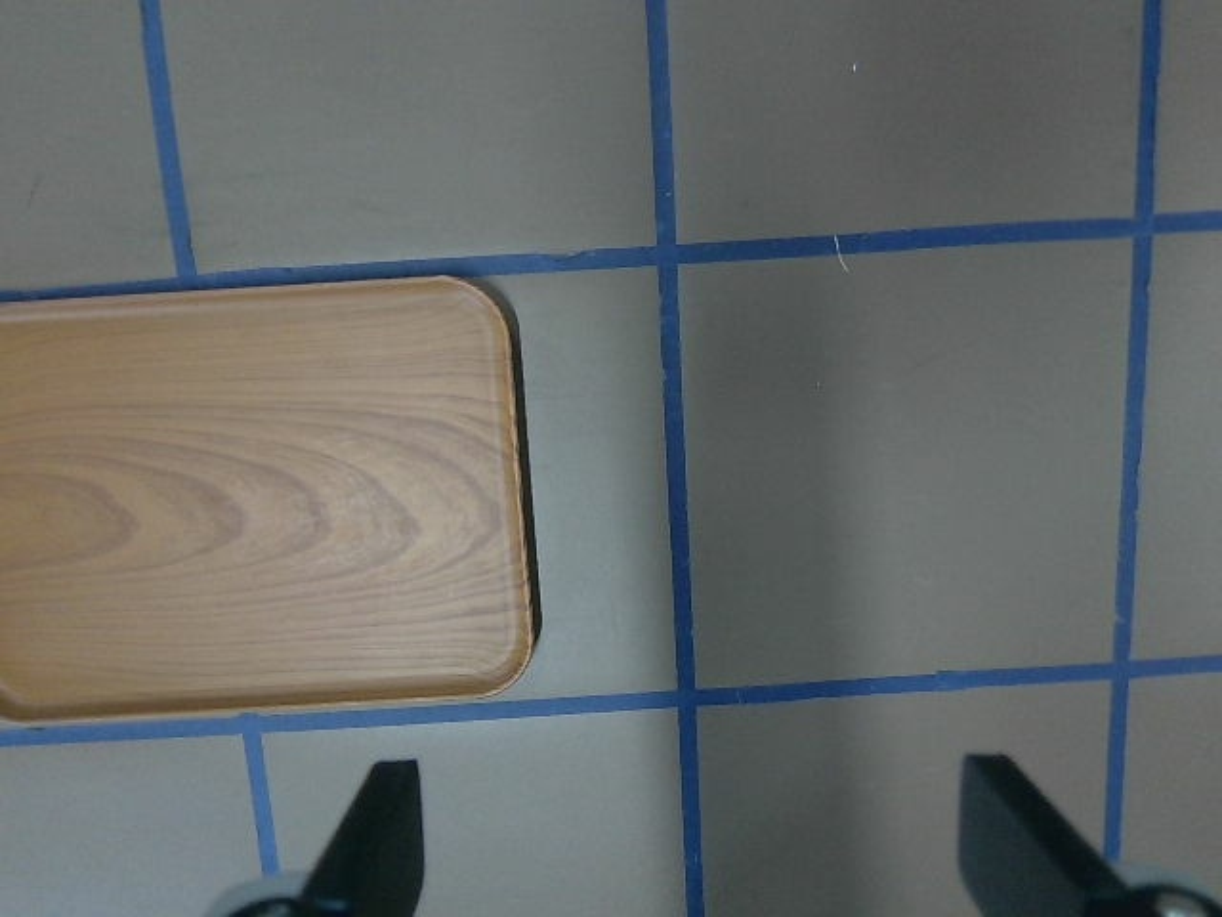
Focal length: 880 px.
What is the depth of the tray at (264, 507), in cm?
47.3
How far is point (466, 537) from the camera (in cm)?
46.8
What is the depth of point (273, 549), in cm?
46.8
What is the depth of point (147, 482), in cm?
46.1
